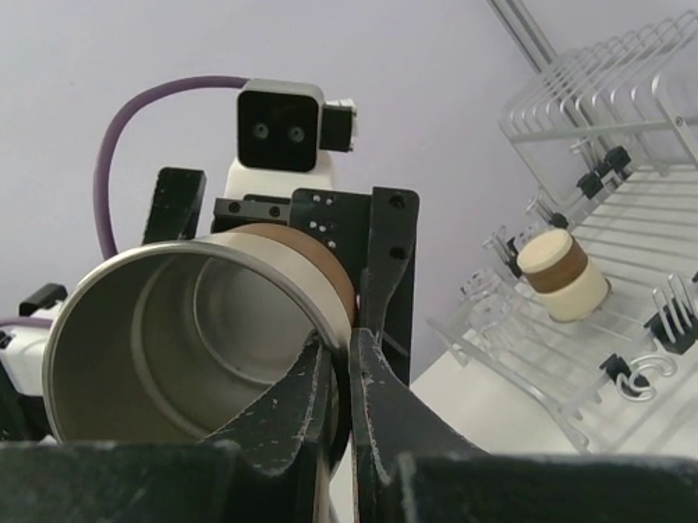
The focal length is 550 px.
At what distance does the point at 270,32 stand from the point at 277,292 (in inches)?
27.48

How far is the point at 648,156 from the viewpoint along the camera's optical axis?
2.602 ft

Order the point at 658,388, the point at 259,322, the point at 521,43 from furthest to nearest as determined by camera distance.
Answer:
1. the point at 521,43
2. the point at 658,388
3. the point at 259,322

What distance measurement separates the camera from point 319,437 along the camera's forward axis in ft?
0.265

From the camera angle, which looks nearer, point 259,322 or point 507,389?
point 259,322

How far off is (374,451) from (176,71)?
79.2 centimetres

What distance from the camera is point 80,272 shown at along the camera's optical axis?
30.40 inches

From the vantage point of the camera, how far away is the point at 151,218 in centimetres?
23.7

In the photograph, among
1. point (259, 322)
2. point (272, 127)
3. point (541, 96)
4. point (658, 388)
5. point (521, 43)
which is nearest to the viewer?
point (259, 322)

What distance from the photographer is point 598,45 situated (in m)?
0.691

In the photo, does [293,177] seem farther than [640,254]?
No

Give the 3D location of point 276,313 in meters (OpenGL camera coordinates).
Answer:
(-0.024, -0.017, -0.183)

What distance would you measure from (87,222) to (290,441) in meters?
0.781

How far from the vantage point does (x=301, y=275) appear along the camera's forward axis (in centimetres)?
13.9

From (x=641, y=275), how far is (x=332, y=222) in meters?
0.546

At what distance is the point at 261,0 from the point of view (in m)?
0.778

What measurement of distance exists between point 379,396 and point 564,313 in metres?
0.570

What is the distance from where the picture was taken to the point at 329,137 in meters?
0.282

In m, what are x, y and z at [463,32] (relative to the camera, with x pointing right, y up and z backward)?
(0.178, 0.356, -0.846)

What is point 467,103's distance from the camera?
0.861 m

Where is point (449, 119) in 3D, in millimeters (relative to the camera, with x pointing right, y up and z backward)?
(158, 224, -858)

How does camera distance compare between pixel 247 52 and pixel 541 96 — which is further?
pixel 247 52
